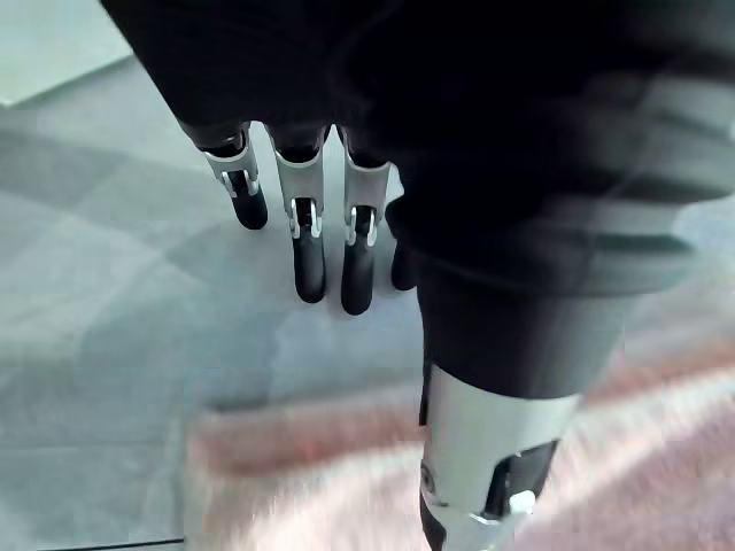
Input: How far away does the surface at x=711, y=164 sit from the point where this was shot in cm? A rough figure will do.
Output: Around 5 centimeters.
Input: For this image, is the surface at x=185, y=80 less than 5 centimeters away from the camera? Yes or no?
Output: No.
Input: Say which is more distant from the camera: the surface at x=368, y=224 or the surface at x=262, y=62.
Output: The surface at x=368, y=224.
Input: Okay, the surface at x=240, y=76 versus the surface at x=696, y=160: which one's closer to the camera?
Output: The surface at x=696, y=160.
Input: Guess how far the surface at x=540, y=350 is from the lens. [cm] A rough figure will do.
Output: Around 5 centimeters.
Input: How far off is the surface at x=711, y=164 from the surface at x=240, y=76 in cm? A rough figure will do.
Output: Around 8 centimeters.
